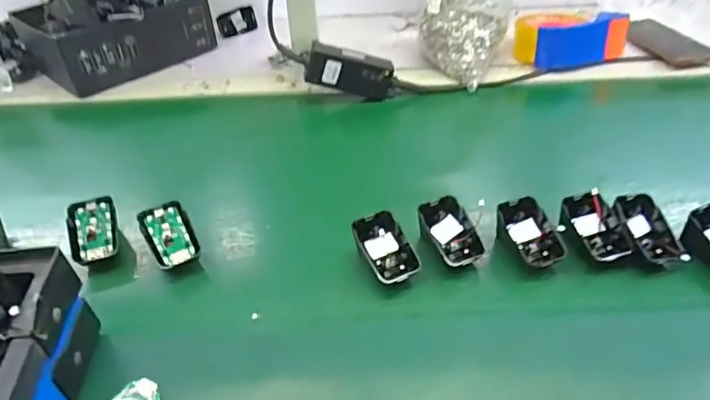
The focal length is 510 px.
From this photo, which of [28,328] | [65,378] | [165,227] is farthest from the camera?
[165,227]

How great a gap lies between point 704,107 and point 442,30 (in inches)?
16.08

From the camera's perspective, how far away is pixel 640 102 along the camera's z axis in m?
0.795

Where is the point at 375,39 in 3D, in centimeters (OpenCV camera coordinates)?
(3.6, -28.5, 91.2)

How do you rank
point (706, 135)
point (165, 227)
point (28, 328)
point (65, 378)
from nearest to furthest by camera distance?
1. point (28, 328)
2. point (65, 378)
3. point (165, 227)
4. point (706, 135)

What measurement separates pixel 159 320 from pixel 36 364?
12.2 centimetres

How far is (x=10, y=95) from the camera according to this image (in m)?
0.786

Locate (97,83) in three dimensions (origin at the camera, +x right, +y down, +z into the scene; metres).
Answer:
(-0.373, -0.169, 0.746)

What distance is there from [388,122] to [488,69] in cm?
16.8

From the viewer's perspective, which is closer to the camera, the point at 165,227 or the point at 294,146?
the point at 165,227

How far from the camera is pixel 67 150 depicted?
83.8 centimetres

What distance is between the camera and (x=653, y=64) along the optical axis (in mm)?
769

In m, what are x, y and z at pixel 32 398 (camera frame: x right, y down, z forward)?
(-0.210, 0.130, 0.336)

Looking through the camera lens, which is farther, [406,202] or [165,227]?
[406,202]

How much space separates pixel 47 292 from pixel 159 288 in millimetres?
134

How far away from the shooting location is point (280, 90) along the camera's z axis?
74.9 centimetres

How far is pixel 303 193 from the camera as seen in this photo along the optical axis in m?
0.797

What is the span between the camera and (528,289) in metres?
0.473

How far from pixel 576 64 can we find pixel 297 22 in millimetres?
412

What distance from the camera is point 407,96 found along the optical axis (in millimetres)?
740

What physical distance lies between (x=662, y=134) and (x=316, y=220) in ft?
1.826

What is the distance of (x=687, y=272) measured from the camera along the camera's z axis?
1.534 feet

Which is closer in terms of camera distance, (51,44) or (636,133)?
(51,44)
